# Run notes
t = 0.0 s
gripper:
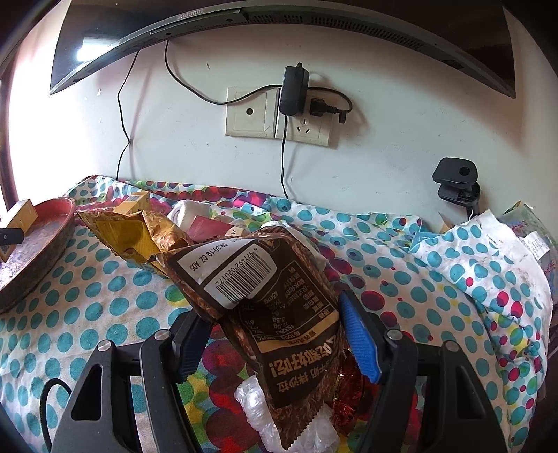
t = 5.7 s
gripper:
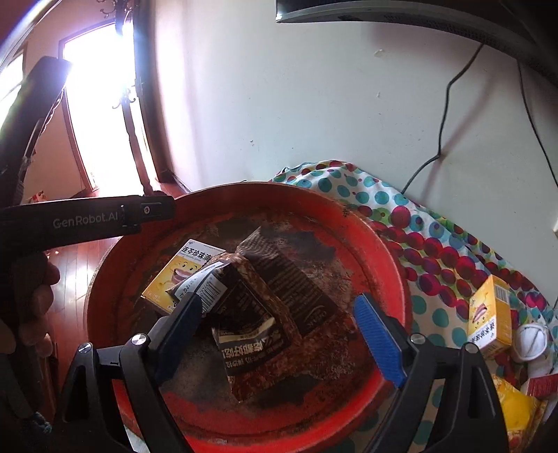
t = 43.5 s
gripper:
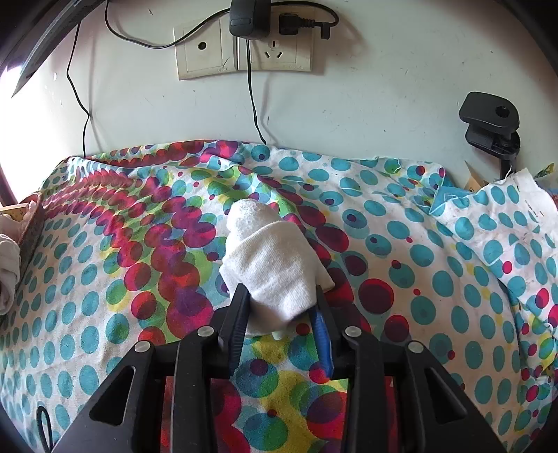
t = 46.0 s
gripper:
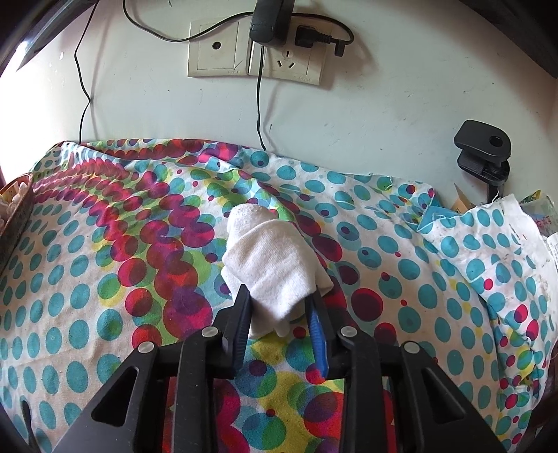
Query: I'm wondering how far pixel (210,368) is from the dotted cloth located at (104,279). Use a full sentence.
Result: From the dotted cloth located at (104,279) to pixel (210,368) it is 140 millimetres.
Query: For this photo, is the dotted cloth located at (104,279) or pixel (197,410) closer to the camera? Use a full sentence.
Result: Comparing the dotted cloth located at (104,279) and pixel (197,410), the smaller distance from the camera belongs to pixel (197,410).
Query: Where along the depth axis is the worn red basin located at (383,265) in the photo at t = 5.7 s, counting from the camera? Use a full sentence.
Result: The worn red basin located at (383,265) in the photo at t = 5.7 s lies at roughly 201 millimetres from the camera.
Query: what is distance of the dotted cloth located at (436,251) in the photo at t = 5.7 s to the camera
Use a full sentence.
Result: The dotted cloth located at (436,251) in the photo at t = 5.7 s appears at a camera distance of 243 millimetres.
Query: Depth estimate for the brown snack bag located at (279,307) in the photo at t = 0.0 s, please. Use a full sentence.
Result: The distance from the camera to the brown snack bag located at (279,307) in the photo at t = 0.0 s is 99 millimetres.
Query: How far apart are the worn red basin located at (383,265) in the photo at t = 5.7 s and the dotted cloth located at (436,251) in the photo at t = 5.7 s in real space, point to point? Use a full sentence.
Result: The worn red basin located at (383,265) in the photo at t = 5.7 s and the dotted cloth located at (436,251) in the photo at t = 5.7 s are 122 millimetres apart.
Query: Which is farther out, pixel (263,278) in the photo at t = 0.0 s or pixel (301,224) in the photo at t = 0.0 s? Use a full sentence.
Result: Comparing how far pixel (263,278) in the photo at t = 0.0 s and pixel (301,224) in the photo at t = 0.0 s are from the camera, the farther is pixel (301,224) in the photo at t = 0.0 s.
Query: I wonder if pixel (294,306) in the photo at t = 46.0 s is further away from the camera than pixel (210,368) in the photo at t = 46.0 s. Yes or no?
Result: yes
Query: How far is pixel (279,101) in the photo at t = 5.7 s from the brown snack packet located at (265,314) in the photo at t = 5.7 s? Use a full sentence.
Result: From pixel (279,101) in the photo at t = 5.7 s to the brown snack packet located at (265,314) in the photo at t = 5.7 s it is 485 millimetres.
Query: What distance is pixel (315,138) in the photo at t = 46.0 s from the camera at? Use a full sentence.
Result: The z-distance from the camera to pixel (315,138) in the photo at t = 46.0 s is 253 millimetres.
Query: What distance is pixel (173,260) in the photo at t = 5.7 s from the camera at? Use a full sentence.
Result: Pixel (173,260) in the photo at t = 5.7 s has a depth from the camera of 203 millimetres.
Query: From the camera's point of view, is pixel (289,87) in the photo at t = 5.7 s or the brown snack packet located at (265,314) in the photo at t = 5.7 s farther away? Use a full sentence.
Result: Of the brown snack packet located at (265,314) in the photo at t = 5.7 s and pixel (289,87) in the photo at t = 5.7 s, the one with the larger depth is pixel (289,87) in the photo at t = 5.7 s.
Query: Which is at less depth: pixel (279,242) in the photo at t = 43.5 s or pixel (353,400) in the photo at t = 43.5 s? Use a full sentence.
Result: Of pixel (279,242) in the photo at t = 43.5 s and pixel (353,400) in the photo at t = 43.5 s, the one in front from the camera's view is pixel (353,400) in the photo at t = 43.5 s.
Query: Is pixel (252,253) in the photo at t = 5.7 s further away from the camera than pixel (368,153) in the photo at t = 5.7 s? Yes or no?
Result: no
